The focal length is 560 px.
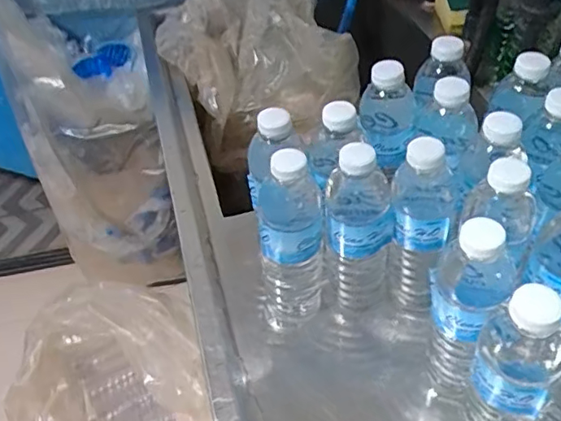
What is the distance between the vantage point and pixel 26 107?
1.353 meters

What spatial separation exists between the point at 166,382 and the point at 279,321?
0.360 meters

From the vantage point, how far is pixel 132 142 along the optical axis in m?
1.272

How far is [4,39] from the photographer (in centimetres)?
130.5

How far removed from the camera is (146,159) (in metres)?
1.304

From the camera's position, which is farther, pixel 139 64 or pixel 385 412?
pixel 139 64

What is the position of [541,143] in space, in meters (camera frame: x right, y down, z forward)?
(0.253, -0.065, 0.540)

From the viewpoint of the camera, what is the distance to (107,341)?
1.093m

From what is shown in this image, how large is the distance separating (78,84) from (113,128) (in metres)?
0.117

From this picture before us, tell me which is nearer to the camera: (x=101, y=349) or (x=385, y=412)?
(x=385, y=412)

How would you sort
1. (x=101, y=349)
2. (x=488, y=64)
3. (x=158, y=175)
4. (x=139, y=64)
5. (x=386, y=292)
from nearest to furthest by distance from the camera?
(x=386, y=292) → (x=488, y=64) → (x=101, y=349) → (x=158, y=175) → (x=139, y=64)

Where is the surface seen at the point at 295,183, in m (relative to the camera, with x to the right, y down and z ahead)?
(0.013, -0.024, 0.487)

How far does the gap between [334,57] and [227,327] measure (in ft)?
1.682

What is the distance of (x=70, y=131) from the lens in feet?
4.103

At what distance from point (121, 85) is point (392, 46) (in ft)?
1.890

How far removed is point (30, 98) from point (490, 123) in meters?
1.160

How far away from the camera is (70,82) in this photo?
3.991ft

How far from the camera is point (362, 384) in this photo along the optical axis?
55.3 centimetres

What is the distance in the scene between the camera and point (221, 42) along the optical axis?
1.037 m

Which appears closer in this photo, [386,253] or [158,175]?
[386,253]

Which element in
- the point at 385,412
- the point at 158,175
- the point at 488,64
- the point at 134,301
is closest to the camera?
the point at 385,412

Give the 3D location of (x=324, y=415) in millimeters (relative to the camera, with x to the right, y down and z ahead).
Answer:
(42, 197, 533)

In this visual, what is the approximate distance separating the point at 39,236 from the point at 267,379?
1735 millimetres
